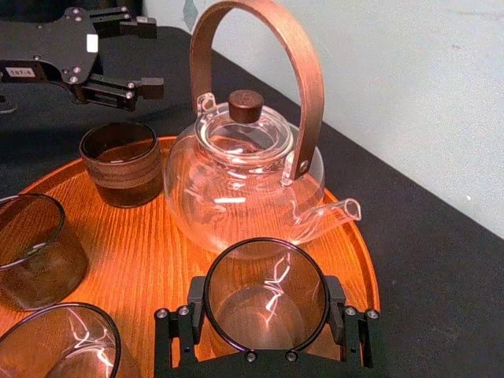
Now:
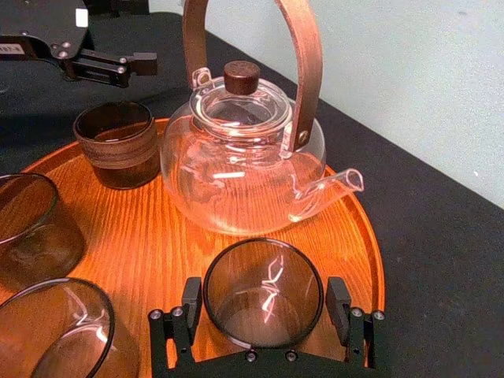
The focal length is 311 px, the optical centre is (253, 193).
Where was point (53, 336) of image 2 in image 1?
[55, 357]
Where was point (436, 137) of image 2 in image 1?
[431, 161]
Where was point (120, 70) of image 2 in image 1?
[128, 95]
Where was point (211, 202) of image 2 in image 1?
[212, 223]
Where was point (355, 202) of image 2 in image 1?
[352, 225]
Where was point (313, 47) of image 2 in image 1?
[316, 86]
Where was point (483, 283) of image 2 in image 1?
[475, 308]
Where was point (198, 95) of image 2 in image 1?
[202, 120]
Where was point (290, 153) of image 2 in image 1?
[291, 181]
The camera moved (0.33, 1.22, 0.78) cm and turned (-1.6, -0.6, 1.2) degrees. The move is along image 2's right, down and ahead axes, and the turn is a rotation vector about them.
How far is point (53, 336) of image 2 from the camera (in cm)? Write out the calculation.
Match in image 1: (55, 357)
Lens distortion: small
Without the rotation = (55, 357) rotated by (1.6, 0.6, -1.2) degrees = (66, 349)
Disparity in x = 66 − 53 = 13 px
Pixels from centre = 66 − 253 = -187 px
Depth = (focal length × move right − pixels from centre × move ahead) / disparity = (311 × 0.33 − (-187) × 0.78) / 13 = (102.63 − (-145.86)) / 13 = 248.49 / 13 = 19.1 cm
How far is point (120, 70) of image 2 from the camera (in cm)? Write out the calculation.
Match in image 1: (128, 95)
Lens distortion: small
Without the rotation = (128, 95) rotated by (1.6, 0.6, -1.2) degrees = (129, 88)
Disparity in y = 88 − 70 = 18 px
Pixels from centre = 88 − 193 = -105 px
Depth = (focal length × move down − pixels from centre × move ahead) / disparity = (311 × 1.22 − (-105) × 0.78) / 18 = (379.42 − (-81.9)) / 18 = 461.32 / 18 = 25.6 cm
